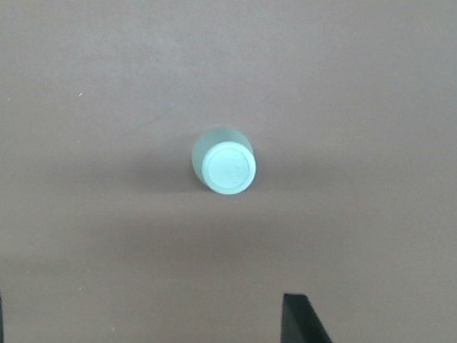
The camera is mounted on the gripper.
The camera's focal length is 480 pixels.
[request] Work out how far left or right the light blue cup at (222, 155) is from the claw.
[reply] 0.060 m right
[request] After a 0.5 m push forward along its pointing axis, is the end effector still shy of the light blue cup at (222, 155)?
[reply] no
